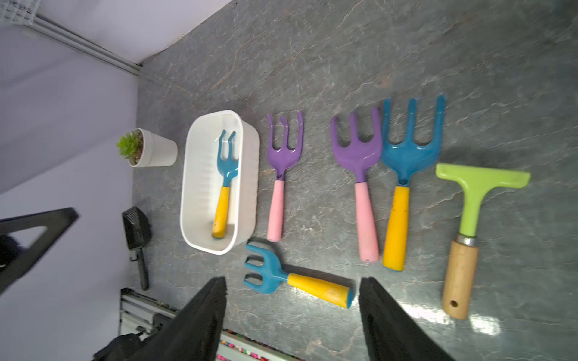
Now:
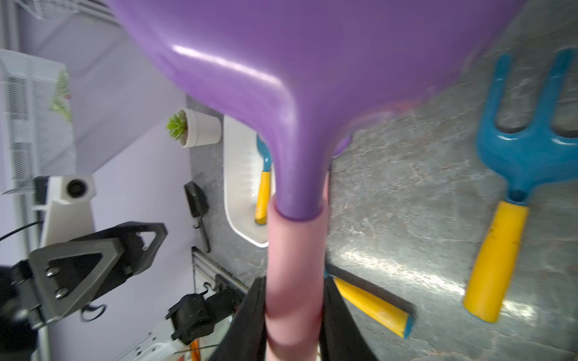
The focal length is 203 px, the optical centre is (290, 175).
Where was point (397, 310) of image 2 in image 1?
[340, 286]
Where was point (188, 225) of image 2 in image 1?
[123, 258]
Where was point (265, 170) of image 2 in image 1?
[225, 185]
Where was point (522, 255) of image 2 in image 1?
[411, 222]
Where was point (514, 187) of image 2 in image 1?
[401, 177]
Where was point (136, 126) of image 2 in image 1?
[70, 145]
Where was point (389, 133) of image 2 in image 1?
[327, 148]
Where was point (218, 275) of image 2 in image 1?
[156, 315]
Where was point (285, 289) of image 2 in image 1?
moved
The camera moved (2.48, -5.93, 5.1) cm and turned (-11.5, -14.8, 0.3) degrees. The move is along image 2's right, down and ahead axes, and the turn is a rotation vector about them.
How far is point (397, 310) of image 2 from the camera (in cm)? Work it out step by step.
Match in image 1: (340, 286)
Lens distortion: small, but non-square pixels can throw off triangulation
Depth by eye ≈ 24.3 cm
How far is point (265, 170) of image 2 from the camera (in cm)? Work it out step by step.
Match in image 1: (225, 185)
Lens distortion: small
Without the rotation = (225, 185) rotated by (11.5, 14.8, -0.3) degrees = (279, 144)
Parallax in y = 144 - 170 = -26 px
Pixels from centre = 144 - 175 = -31 px
Depth = (focal length · move down - pixels from centre · move ahead) / parallax = (203 · (-5.93) - (-31) · 5.1) / (-26) = (-1203.79 - (-158.1)) / (-26) = -1045.69 / (-26) = 40.2 cm
